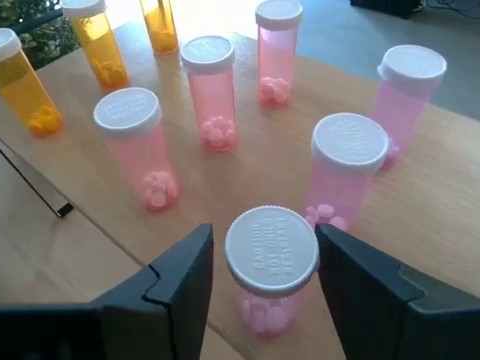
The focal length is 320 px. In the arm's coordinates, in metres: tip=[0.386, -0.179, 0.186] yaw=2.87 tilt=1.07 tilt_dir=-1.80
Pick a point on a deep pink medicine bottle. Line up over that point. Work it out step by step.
Deep pink medicine bottle: pixel (269, 269)
Going straight down, the gripper lands at: (270, 235)
Error right in the image: about -0.001 m
Error up in the image: about -0.019 m
Image right, in the arm's axes = (cos(yaw), sin(yaw)) = (cos(2.87), sin(2.87)) = (-0.963, 0.268)
Image up, in the arm's axes = (-sin(yaw), cos(yaw)) = (-0.268, -0.963)
Move = error right * image right + error up * image up = -0.001 * (-0.963, 0.268) + (-0.019) * (-0.268, -0.963) = (0.006, 0.018) m
Goal = tip + move = (0.386, -0.179) + (0.006, 0.018) = (0.392, -0.161) m
Length of the move = sqrt(0.006^2 + 0.018^2) = 0.019 m
Lined up before the move (within 0.02 m)? 0.019 < 0.02, so yes
